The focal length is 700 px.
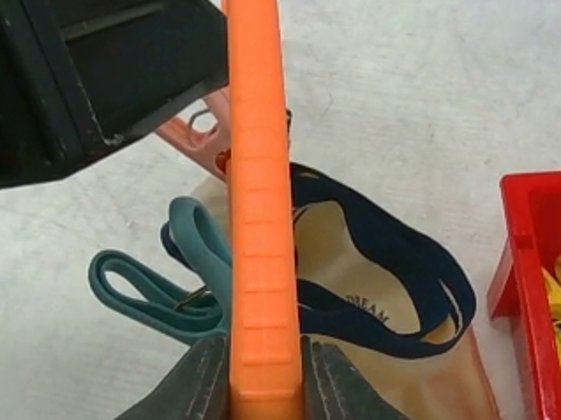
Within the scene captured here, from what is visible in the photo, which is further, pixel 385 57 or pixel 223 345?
pixel 385 57

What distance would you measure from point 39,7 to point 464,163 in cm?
32.1

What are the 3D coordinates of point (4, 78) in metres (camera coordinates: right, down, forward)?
(-0.051, -0.024, 0.130)

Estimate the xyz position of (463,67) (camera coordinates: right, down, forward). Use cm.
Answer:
(11.5, -8.9, 44.5)

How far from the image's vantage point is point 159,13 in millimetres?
167

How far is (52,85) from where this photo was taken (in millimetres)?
128

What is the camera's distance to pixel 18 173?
0.459ft

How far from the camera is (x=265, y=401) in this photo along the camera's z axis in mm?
110

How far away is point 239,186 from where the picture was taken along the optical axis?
124 millimetres

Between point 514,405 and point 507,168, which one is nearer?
point 514,405

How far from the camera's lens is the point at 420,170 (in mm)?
412

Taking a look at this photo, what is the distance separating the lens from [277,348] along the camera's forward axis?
113 mm

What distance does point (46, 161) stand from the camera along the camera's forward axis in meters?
0.133

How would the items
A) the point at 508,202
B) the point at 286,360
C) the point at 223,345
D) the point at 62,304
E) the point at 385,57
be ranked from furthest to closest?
1. the point at 385,57
2. the point at 62,304
3. the point at 508,202
4. the point at 223,345
5. the point at 286,360

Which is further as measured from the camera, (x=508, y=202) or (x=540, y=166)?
(x=540, y=166)

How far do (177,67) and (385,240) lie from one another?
10.6 cm

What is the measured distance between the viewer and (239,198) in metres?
0.123

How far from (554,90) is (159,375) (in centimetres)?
28.8

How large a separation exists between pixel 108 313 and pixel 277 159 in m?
0.290

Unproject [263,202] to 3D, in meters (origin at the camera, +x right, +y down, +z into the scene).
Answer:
(-0.003, -0.001, 0.122)

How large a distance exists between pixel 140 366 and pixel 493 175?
0.226 m

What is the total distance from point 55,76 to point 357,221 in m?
0.135

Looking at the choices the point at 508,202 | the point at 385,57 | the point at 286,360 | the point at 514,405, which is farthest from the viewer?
the point at 385,57
